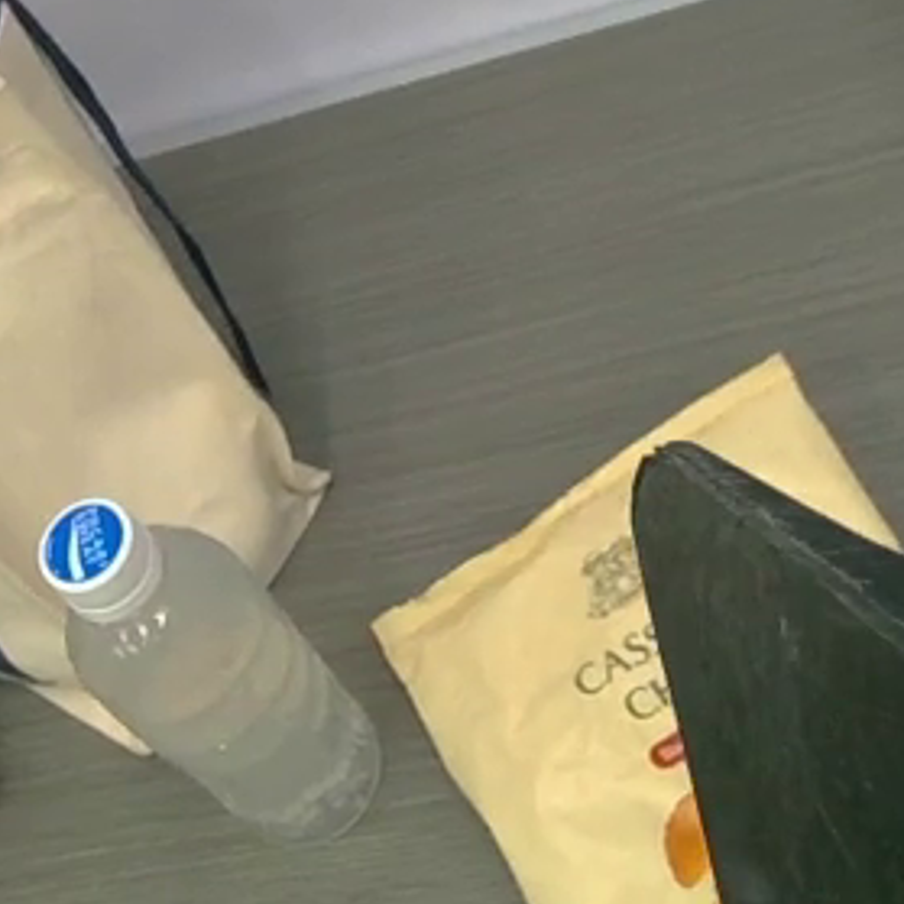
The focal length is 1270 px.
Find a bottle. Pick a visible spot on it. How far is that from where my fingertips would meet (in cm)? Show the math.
Where the fingertips would meet: at (263, 463), depth: about 14.9 cm
Bottle: at (176, 636), depth: about 37.2 cm
Forward = object depth - fingertip depth = 37.2 - 14.9 = 22.3 cm
Right of the fingertips: about -3.0 cm
Down from the fingertips: about 7.8 cm
Straight-line distance = sqrt(forward^2 + right^2 + down^2) = sqrt(22.3^2 + (-3.0)^2 + 7.8^2) = 23.8 cm
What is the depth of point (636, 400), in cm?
56.2
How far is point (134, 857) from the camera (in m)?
0.513
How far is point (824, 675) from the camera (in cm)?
9.8
